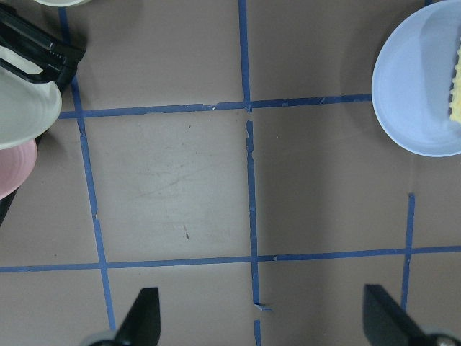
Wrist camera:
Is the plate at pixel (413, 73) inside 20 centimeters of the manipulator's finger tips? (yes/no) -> no
